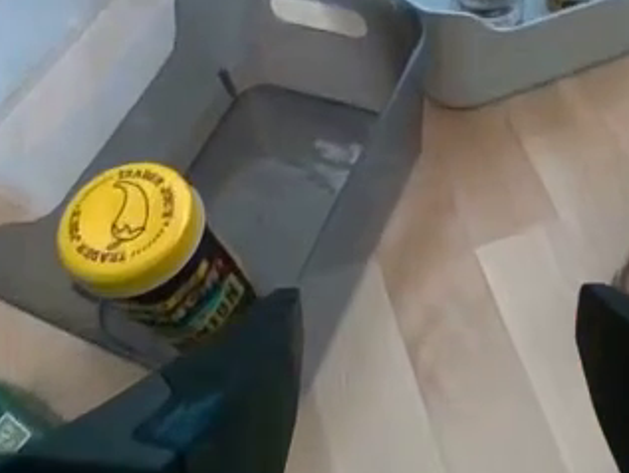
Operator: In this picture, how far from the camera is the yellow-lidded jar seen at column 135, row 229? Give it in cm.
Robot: About 22.6 cm.
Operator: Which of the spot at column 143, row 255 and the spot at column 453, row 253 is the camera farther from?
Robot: That's the spot at column 453, row 253.
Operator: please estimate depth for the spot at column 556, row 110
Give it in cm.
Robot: 34.3 cm, roughly.
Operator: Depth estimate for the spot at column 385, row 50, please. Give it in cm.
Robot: Maybe 32.5 cm.
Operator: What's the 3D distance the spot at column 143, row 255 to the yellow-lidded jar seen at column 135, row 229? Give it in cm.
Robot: 1.1 cm
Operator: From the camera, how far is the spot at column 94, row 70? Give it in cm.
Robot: It's 44.0 cm away.
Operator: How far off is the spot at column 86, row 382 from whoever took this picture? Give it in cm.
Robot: 33.0 cm or so.
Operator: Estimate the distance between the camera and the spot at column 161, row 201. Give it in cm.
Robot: Around 23.0 cm.
